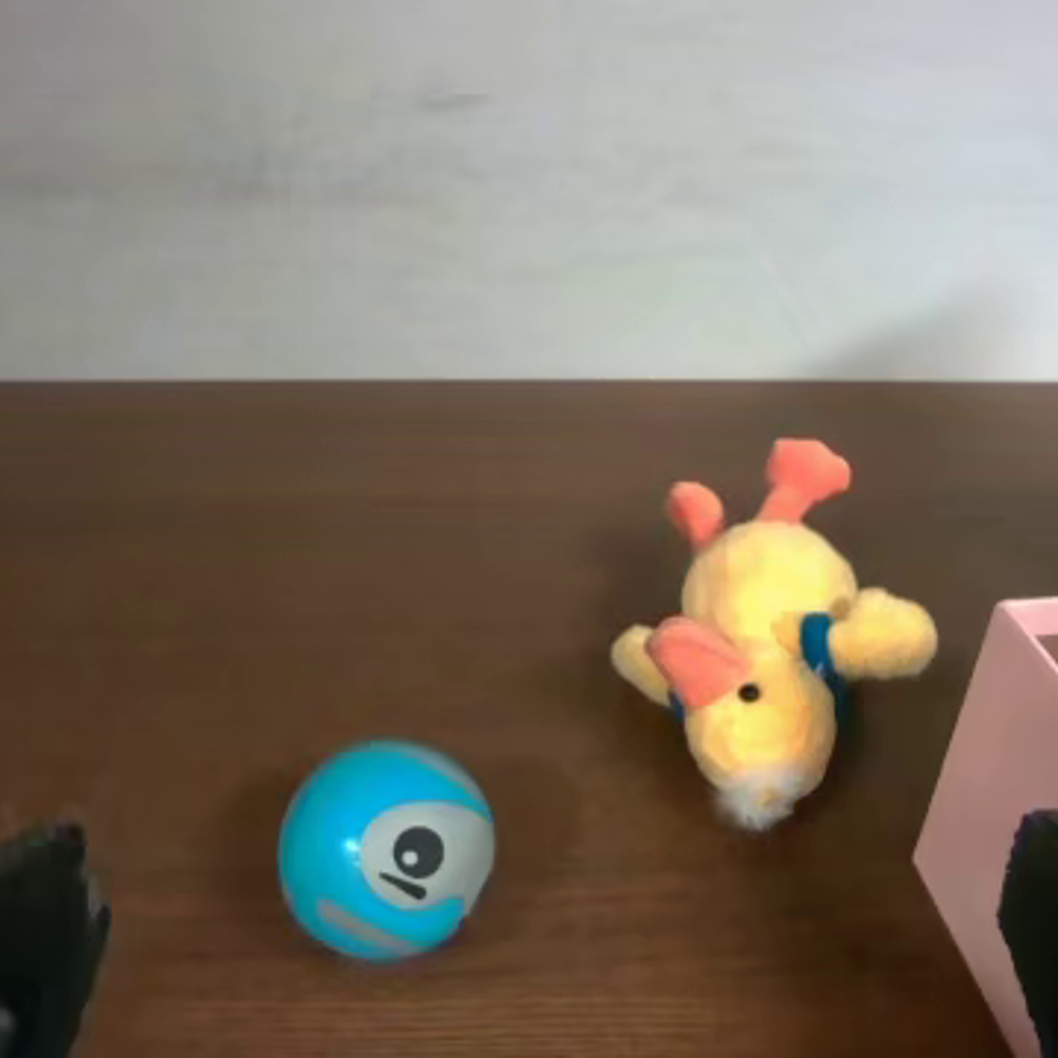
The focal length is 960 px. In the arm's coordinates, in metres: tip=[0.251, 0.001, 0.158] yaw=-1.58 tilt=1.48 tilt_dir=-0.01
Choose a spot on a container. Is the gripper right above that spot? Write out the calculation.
Container: at (1030, 765)
Spot straight below the gripper: below the image
Error right in the image ~ 0.118 m
Error up in the image ~ 0.106 m
Image right, in the arm's axes = (cos(yaw), sin(yaw)) = (cos(-1.58), sin(-1.58)) = (-0.009, -1.000)
Image up, in the arm's axes = (-sin(yaw), cos(yaw)) = (1.000, -0.009)
Move = error right * image right + error up * image up = 0.118 * (-0.009, -1.000) + 0.106 * (1.000, -0.009) = (0.105, -0.119) m
New position = tip + move = (0.251, 0.001) + (0.105, -0.119) = (0.356, -0.118) m
Length of the move = sqrt(0.105**2 + (-0.119)**2) = 0.159 m
Lined up (within 0.02 m)? 0.159 >= 0.02, so no
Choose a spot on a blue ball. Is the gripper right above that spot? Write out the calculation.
Blue ball: at (386, 850)
Spot straight below the gripper: below the image
Error right in the image ~ -0.041 m
Error up in the image ~ 0.099 m
Image right, in the arm's axes = (cos(yaw), sin(yaw)) = (cos(-1.58), sin(-1.58)) = (-0.009, -1.000)
Image up, in the arm's axes = (-sin(yaw), cos(yaw)) = (1.000, -0.009)
Move = error right * image right + error up * image up = -0.041 * (-0.009, -1.000) + 0.099 * (1.000, -0.009) = (0.099, 0.040) m
New position = tip + move = (0.251, 0.001) + (0.099, 0.040) = (0.350, 0.041) m
Length of the move = sqrt(0.099**2 + 0.040**2) = 0.107 m
Lined up (within 0.02 m)? 0.107 >= 0.02, so no
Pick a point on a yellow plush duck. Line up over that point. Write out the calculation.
Yellow plush duck: at (765, 662)
Spot straight below the gripper: below the image
Error right in the image ~ 0.070 m
Error up in the image ~ 0.181 m
Image right, in the arm's axes = (cos(yaw), sin(yaw)) = (cos(-1.58), sin(-1.58)) = (-0.009, -1.000)
Image up, in the arm's axes = (-sin(yaw), cos(yaw)) = (1.000, -0.009)
Move = error right * image right + error up * image up = 0.070 * (-0.009, -1.000) + 0.181 * (1.000, -0.009) = (0.180, -0.072) m
New position = tip + move = (0.251, 0.001) + (0.180, -0.072) = (0.431, -0.071) m
Length of the move = sqrt(0.180**2 + (-0.072)**2) = 0.194 m
Lined up before moving (within 0.02 m)? 0.194 >= 0.02, so no
